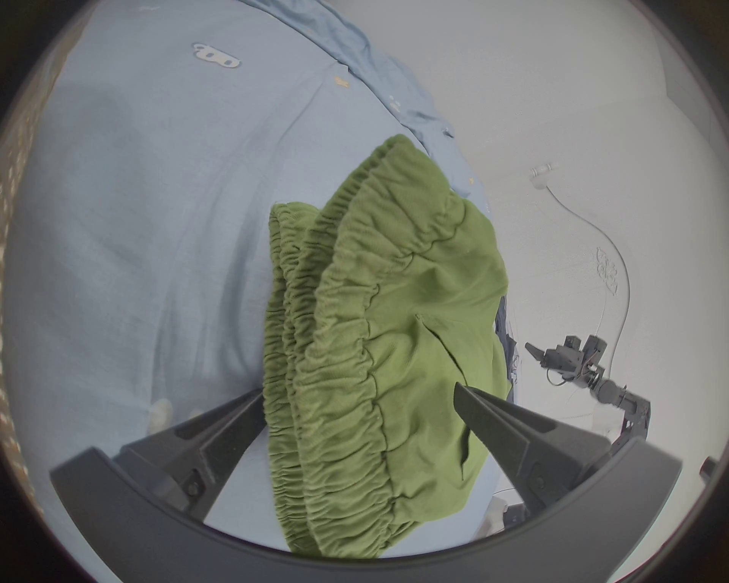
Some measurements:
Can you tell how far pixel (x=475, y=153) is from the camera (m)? 1.283 m
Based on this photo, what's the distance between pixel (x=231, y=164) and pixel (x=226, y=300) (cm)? 7.1 cm
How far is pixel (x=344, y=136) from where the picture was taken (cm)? 16.2 cm
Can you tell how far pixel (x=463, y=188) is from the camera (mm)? 533 mm
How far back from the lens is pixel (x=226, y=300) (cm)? 6.8 cm
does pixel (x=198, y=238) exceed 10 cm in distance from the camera no
